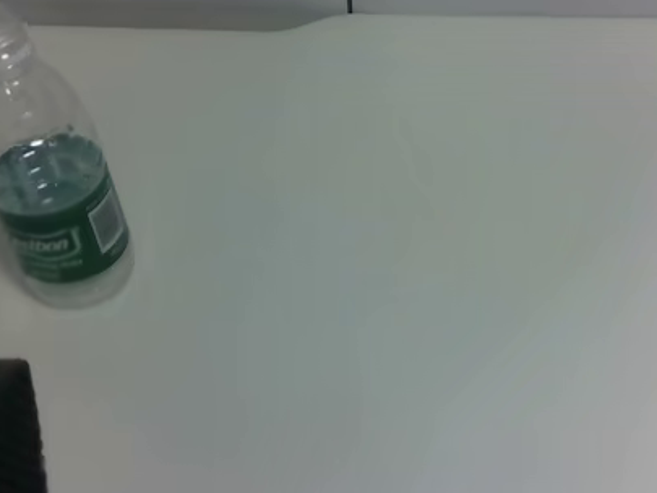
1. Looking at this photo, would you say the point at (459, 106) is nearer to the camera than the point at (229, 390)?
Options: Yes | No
No
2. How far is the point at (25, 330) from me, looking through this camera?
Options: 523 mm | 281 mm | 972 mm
523 mm
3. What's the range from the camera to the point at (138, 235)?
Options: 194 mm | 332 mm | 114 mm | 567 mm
567 mm
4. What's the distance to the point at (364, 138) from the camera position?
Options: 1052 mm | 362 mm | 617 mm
617 mm
